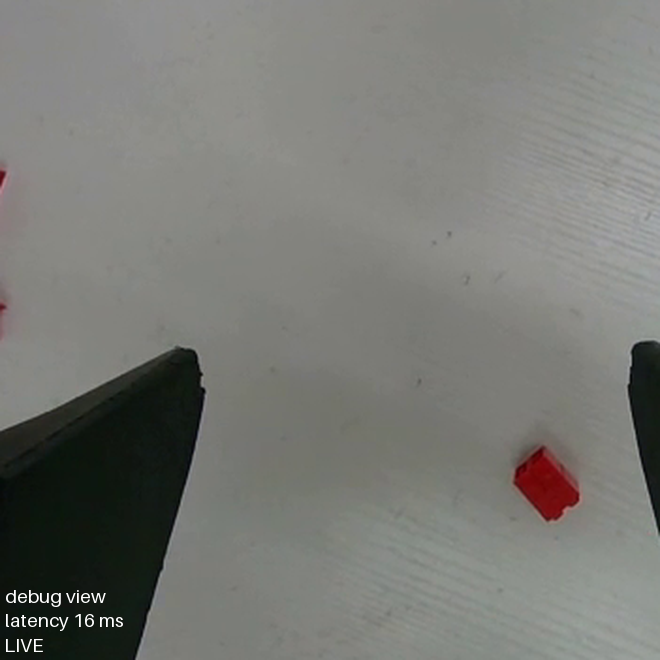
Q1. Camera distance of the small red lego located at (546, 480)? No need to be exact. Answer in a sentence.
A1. It's about 11 in away.

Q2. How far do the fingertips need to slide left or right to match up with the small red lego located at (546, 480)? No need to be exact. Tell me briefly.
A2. Just about 2 in to the right.

